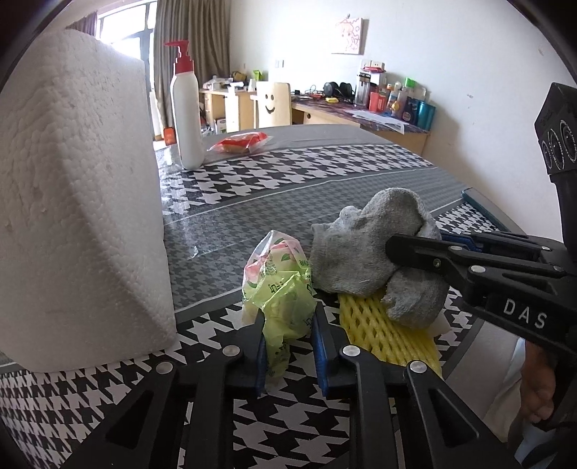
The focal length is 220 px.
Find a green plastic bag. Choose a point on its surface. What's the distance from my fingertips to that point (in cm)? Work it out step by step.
Where the fingertips would meet: at (289, 309), depth ~ 13.1 cm
Green plastic bag: at (280, 289), depth ~ 10.6 cm
Forward = object depth - fingertip depth = 10.6 - 13.1 = -2.5 cm
Right of the fingertips ~ -0.5 cm
Down from the fingertips ~ -1.6 cm
Straight-line distance = sqrt(forward**2 + right**2 + down**2) = sqrt((-2.5)**2 + (-0.5)**2 + (-1.6)**2) = 3.0 cm
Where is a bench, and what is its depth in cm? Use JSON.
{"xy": [361, 173], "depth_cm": 30.2}
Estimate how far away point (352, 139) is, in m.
0.437
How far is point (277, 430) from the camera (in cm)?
8.7
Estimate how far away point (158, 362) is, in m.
0.106
